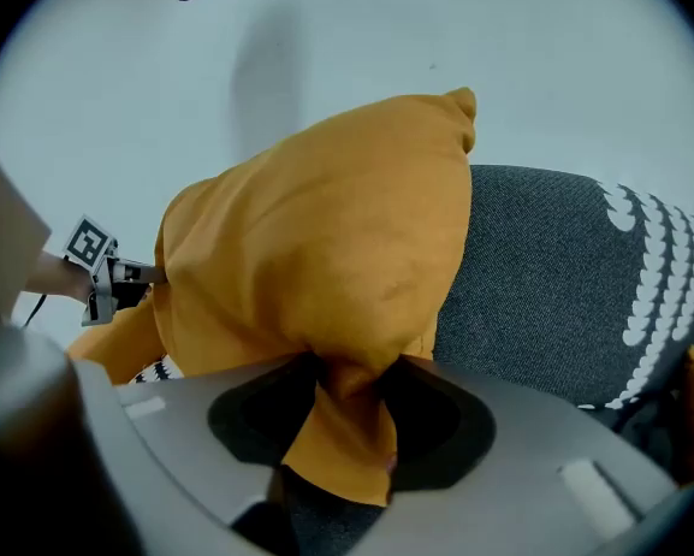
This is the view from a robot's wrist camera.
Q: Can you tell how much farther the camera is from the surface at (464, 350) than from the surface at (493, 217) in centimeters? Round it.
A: Estimated 4 centimetres.
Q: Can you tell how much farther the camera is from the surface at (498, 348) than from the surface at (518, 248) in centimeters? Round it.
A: Estimated 3 centimetres.
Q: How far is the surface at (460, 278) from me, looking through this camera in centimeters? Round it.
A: Roughly 16 centimetres.
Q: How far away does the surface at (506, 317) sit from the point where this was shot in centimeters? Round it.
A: 14 centimetres, roughly.
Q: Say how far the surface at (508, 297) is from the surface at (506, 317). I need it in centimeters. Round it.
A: Best guess: 2 centimetres.
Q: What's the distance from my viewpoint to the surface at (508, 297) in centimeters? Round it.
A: It's 14 centimetres away.
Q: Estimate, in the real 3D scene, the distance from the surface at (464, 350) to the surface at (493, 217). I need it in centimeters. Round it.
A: Straight line: 14 centimetres.
